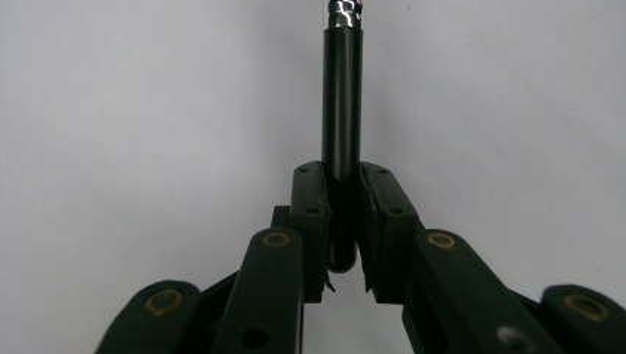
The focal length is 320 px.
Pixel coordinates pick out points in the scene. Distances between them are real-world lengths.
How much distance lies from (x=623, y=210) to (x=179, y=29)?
0.215m

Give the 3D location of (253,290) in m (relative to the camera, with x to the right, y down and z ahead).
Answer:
(-0.009, 0.018, 0.050)

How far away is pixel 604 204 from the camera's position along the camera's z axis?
0.148m

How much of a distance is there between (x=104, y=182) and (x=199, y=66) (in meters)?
0.063

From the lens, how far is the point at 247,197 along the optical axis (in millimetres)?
137

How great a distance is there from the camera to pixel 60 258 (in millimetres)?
132

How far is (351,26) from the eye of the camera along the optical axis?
83 mm

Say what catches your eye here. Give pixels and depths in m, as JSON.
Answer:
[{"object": "handle", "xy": [342, 103], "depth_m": 0.084}]

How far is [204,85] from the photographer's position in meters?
0.137

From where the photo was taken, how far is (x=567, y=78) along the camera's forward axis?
0.485 ft

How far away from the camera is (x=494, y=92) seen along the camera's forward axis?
14.5 centimetres

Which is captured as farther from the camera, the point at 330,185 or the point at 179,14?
the point at 179,14

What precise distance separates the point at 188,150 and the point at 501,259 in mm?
145

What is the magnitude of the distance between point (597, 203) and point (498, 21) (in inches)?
3.72

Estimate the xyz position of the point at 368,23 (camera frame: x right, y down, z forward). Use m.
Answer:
(0.024, -0.068, 0.142)

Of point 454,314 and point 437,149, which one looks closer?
point 454,314

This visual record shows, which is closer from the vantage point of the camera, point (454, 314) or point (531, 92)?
point (454, 314)

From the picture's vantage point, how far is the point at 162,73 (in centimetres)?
13.6
